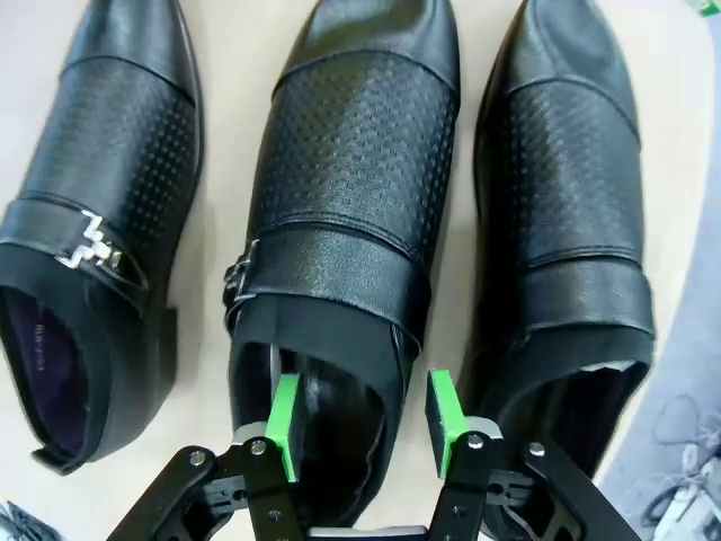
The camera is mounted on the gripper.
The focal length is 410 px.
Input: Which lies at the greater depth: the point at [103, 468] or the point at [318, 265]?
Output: The more distant is the point at [103, 468].
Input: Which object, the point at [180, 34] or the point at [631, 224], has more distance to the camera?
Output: The point at [180, 34].
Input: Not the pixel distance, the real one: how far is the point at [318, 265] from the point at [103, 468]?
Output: Approximately 31.5 centimetres.
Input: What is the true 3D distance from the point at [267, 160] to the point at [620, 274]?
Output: ~13.6 centimetres
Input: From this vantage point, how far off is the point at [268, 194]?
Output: 14.5 centimetres from the camera.
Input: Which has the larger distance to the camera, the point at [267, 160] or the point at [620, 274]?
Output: The point at [267, 160] lies farther out.
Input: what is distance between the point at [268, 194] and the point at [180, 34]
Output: I get 11.5 centimetres.
